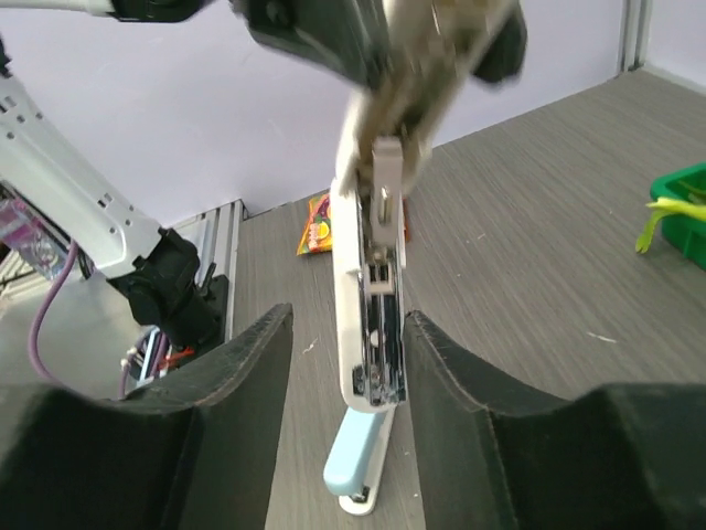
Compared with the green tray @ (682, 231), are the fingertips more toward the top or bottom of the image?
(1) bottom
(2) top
(1)
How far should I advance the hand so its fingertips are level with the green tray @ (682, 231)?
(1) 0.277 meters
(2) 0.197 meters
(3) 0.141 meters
(2)
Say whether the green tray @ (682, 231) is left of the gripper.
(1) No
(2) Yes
(1)
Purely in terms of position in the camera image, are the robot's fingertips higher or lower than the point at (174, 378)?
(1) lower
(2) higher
(2)
